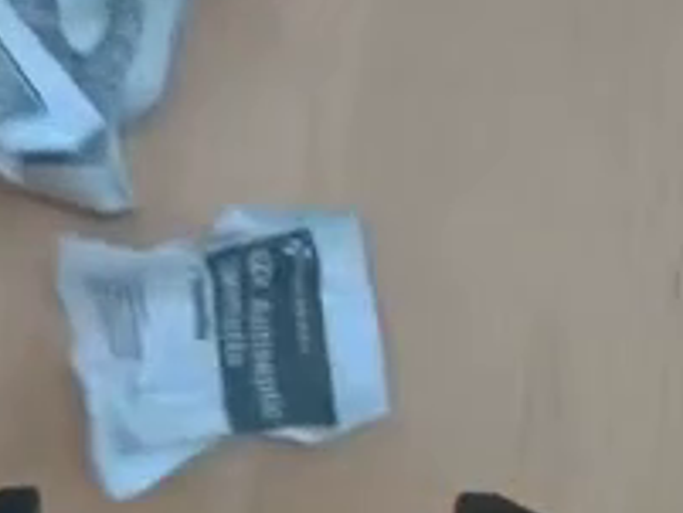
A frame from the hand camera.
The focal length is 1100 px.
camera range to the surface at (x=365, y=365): 196 mm
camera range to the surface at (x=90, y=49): 182 mm
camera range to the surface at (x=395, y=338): 200 mm
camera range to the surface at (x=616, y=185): 215 mm
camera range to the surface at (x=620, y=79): 218 mm
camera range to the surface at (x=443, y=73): 209 mm
